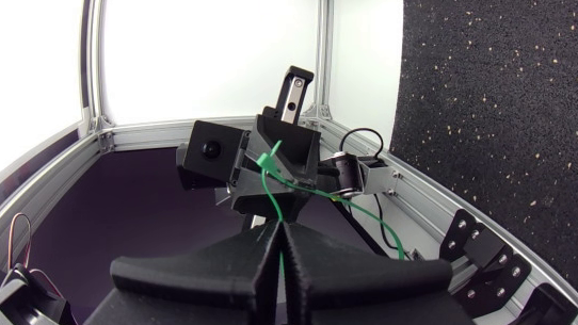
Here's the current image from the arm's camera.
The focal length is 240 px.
camera to the point at column 239, row 52 distance pls
Use metres.
=> about 0.689 m
is the point at column 193, row 165 nearer to camera compared to the point at column 123, row 302
=> no
How far do you reckon the point at column 193, row 165 is from the point at column 413, row 146? Use metres.
=> about 0.393 m
the camera and the point at column 413, row 146 more than 0.2 m apart?
=> yes
From the camera, how far is the point at column 169, row 271? Use metres.
=> about 0.039 m
So how far away from us is the point at column 429, row 152 in this picture? Use metres.
=> about 0.383 m
At what distance from the camera does the point at column 412, row 182 appear? Use metres.
=> about 0.404 m
